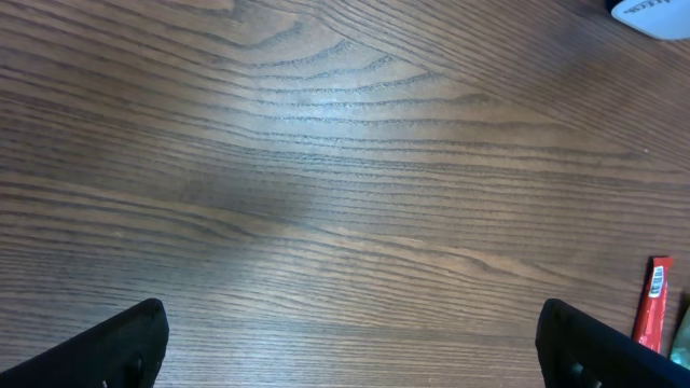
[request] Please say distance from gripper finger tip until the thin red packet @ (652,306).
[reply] about 44.1 centimeters
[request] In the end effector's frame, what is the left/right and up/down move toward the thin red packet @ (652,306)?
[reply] 33.0 centimeters right / 20.1 centimeters down
